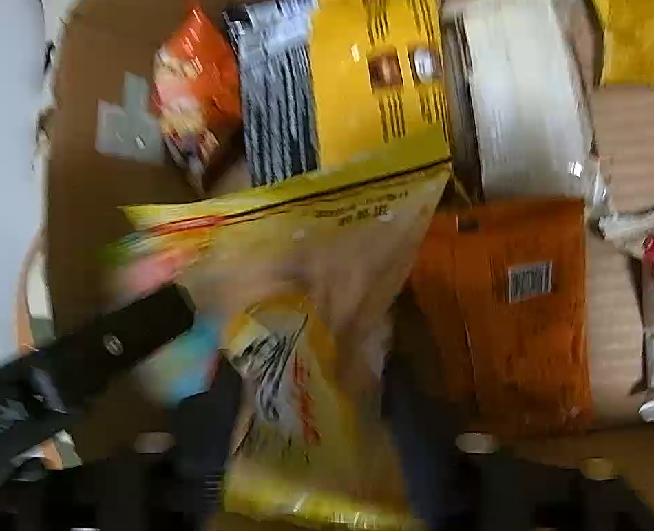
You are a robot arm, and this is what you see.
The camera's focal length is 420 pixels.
The distance between the lens and the spot at pixel (633, 85) is 5 inches.
In terms of distance to the camera, between the spot at pixel (141, 193) and the spot at pixel (218, 441) the larger belongs to the spot at pixel (141, 193).
Between the spot at pixel (415, 316) and the spot at pixel (572, 477), the more distant from the lens is the spot at pixel (415, 316).
The estimated distance from the spot at pixel (141, 193) to the spot at pixel (415, 316) is 6 inches.
